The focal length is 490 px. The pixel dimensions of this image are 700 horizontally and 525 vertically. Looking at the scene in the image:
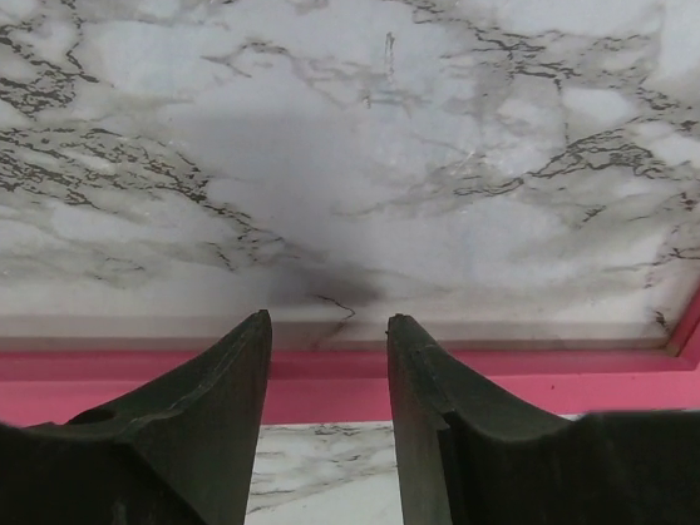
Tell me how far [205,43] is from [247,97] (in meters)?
0.015

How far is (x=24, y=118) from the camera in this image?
0.117 m

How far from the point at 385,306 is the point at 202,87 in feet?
0.282

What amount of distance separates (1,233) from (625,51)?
174 millimetres

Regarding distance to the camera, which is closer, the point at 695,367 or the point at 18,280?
the point at 18,280

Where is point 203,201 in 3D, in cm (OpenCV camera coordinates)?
(-4.0, -1.7, 13.4)

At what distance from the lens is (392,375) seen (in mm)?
122

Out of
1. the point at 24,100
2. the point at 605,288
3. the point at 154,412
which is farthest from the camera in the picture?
the point at 605,288

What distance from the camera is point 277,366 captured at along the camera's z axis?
6.33 inches

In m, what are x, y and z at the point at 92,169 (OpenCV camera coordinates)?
(-0.066, -0.024, 0.125)

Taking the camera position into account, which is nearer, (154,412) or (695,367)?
(154,412)

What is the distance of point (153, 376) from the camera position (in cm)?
15.3

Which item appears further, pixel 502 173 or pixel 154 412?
pixel 502 173

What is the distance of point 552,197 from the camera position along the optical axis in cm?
15.1

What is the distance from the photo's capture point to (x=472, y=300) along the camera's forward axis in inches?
6.57

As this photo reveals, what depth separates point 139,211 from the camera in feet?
0.437

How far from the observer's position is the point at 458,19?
120 millimetres

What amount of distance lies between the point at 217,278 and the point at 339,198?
0.144 feet

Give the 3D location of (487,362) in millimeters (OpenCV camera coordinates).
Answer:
(49, 36, 176)

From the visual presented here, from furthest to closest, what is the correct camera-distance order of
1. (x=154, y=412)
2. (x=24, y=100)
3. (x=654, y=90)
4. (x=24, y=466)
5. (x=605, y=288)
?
(x=605, y=288), (x=654, y=90), (x=24, y=100), (x=154, y=412), (x=24, y=466)

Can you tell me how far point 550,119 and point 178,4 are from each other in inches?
3.94

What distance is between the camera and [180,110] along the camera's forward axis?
0.121 metres

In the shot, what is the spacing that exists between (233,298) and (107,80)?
69mm
